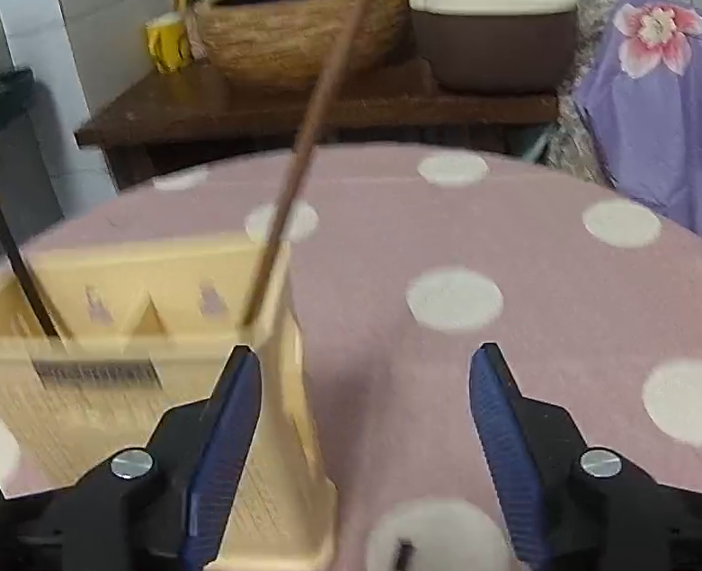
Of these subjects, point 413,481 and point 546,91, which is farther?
point 546,91

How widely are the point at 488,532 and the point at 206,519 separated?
0.23 m

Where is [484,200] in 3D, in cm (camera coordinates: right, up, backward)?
(12.6, 7.9, -50.5)

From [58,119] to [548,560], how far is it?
109.0cm

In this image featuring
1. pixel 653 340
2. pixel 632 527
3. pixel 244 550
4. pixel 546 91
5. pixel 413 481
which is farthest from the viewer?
pixel 546 91

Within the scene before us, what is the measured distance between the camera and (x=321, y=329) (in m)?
0.40

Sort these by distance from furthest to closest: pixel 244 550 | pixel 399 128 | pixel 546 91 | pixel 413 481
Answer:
pixel 399 128 > pixel 546 91 > pixel 413 481 > pixel 244 550

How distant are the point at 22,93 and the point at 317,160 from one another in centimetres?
59.0

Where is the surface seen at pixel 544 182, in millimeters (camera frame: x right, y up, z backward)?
(191, 98, -515)

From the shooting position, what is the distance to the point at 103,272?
0.24m

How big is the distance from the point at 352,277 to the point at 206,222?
184mm

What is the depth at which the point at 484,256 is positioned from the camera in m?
0.44

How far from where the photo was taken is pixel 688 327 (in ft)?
1.12

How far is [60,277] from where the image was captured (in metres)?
0.24

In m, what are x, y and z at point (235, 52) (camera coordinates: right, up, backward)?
(-0.178, 0.349, -0.774)

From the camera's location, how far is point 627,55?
635 mm

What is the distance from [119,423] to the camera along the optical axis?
0.19 meters

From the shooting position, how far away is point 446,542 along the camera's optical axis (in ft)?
0.87

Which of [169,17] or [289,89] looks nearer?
[289,89]

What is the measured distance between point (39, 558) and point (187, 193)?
563mm

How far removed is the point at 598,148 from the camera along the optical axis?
26.92 inches

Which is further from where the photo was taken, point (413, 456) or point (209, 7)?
point (209, 7)

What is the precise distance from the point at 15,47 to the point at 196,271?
3.035 ft
